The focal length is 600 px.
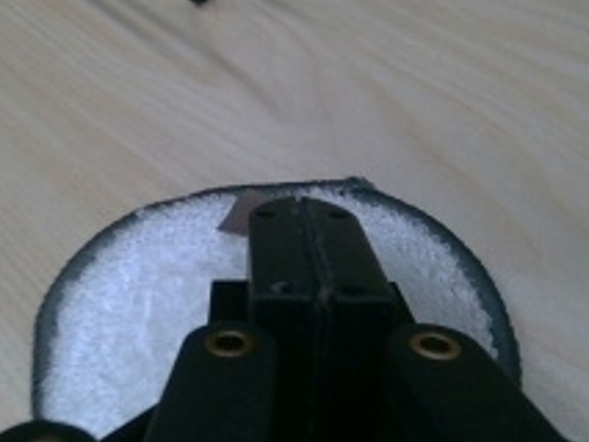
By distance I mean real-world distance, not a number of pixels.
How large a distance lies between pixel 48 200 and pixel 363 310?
0.364 ft

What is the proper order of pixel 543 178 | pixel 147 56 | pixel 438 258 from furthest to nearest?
1. pixel 147 56
2. pixel 543 178
3. pixel 438 258

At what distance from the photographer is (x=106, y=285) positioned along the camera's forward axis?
110 mm

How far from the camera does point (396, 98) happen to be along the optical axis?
167mm

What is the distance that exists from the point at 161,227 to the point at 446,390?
0.070 metres

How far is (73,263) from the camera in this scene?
0.421 ft

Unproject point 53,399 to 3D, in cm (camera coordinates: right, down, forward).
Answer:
(-4.1, 3.0, 9.8)

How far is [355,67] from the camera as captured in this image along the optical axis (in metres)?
0.173

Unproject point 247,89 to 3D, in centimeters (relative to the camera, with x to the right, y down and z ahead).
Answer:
(-1.4, -3.8, 17.1)

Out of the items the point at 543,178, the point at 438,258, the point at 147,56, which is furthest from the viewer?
the point at 147,56

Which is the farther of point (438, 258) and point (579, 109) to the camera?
point (579, 109)

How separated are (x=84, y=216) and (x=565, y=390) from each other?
4.66 inches

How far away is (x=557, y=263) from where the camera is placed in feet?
0.467

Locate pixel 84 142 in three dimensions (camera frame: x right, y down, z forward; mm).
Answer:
(-60, -22, 165)

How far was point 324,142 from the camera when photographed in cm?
16.1

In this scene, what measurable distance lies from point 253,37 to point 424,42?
50 mm

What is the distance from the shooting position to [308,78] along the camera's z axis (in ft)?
0.564

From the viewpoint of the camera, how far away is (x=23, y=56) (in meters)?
0.182

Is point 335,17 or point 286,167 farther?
point 335,17

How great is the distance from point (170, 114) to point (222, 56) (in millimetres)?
25

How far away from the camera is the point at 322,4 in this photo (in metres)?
0.185

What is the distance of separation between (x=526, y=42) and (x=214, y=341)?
14.1cm
